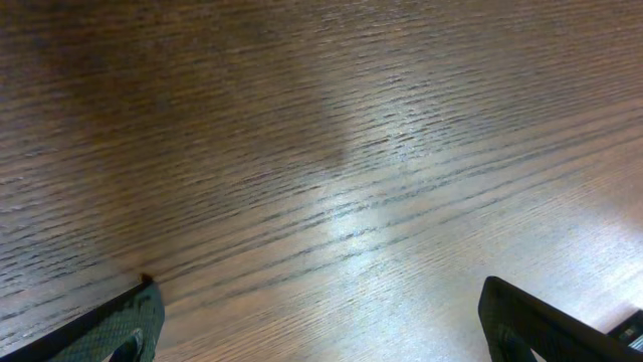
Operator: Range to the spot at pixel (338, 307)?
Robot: 13.9 cm.
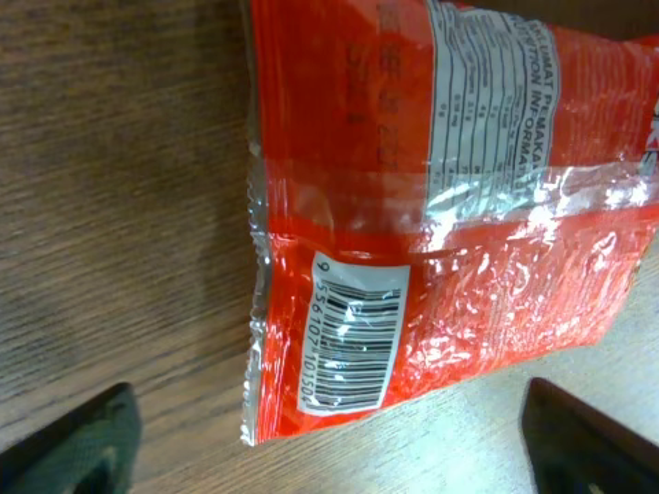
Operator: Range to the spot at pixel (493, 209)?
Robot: 9.9 cm.
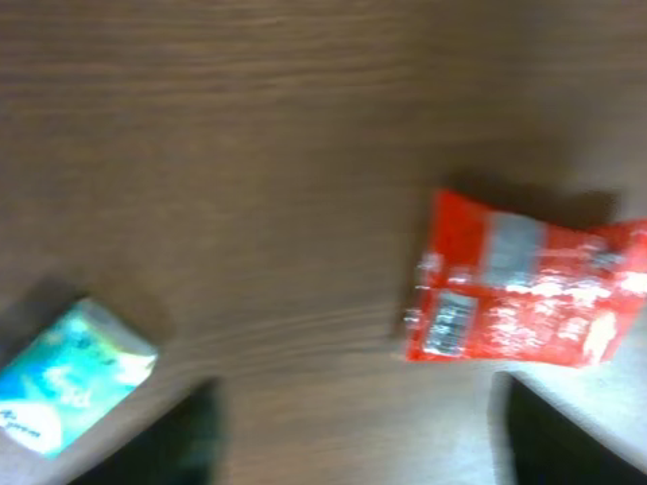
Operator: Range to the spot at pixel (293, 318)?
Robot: 27.4 cm.
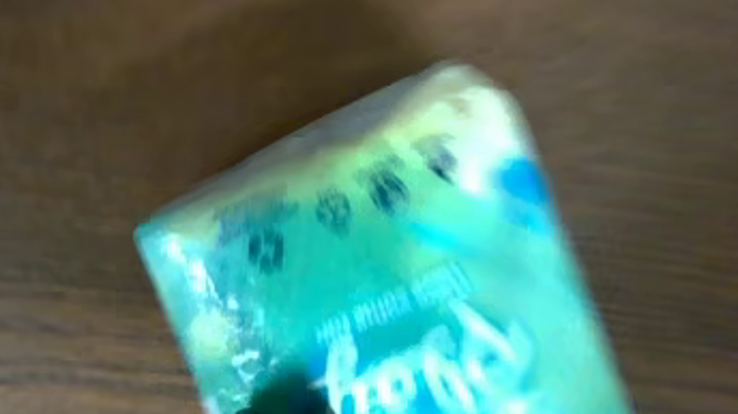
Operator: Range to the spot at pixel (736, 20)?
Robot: 12.2 cm.
